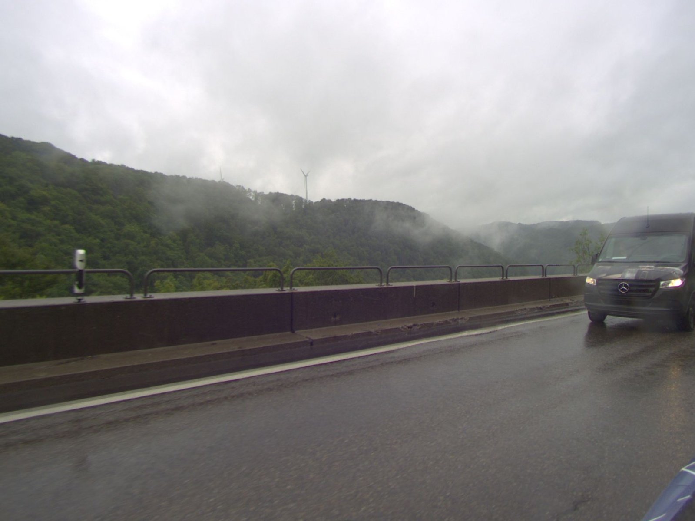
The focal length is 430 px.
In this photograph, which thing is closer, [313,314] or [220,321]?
[220,321]

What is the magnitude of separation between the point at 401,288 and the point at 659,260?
5.53 meters

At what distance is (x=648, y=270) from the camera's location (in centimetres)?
898

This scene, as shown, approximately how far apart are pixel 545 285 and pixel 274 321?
32.5 ft

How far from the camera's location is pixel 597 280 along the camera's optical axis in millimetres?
9833

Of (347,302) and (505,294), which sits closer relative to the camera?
(347,302)

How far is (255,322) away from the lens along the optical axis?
7.27m

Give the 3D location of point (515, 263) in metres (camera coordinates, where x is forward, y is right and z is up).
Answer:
(12.95, 5.06, -0.08)

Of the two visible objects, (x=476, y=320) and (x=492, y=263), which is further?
(x=492, y=263)

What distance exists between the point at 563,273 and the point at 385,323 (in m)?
9.28

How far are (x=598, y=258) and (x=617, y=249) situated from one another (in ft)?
4.15

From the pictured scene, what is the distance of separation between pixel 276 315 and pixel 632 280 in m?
7.42

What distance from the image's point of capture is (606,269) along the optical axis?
31.7 ft

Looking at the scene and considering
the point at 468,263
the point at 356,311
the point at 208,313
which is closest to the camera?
the point at 208,313

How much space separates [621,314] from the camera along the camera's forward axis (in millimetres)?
9116

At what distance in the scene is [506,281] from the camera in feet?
40.2

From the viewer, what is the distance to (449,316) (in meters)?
9.83

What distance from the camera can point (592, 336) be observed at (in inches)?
317

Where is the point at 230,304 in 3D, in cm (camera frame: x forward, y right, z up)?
(699, -188, -68)

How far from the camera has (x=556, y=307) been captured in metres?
12.8

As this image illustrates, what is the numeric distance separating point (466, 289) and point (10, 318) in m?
9.21

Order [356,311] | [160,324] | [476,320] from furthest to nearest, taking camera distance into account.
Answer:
[476,320] → [356,311] → [160,324]

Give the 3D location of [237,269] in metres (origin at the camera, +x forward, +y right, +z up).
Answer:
(7.24, -1.85, -0.14)
